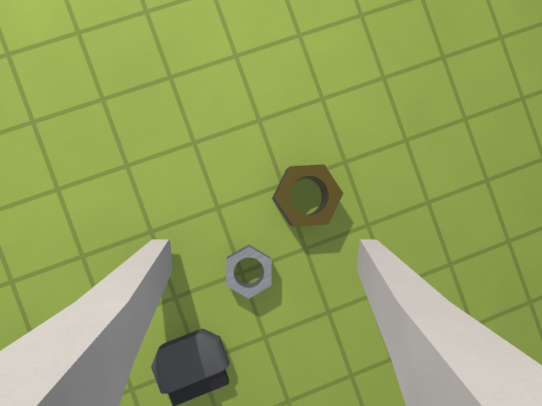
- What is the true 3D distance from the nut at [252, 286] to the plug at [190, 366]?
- 4.2 cm.
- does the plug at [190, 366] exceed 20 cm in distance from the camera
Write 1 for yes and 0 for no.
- 0
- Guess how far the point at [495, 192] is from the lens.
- 19.0 cm.
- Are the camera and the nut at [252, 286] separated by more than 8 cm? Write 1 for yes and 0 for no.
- 1
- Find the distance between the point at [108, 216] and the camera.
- 17.4 cm.
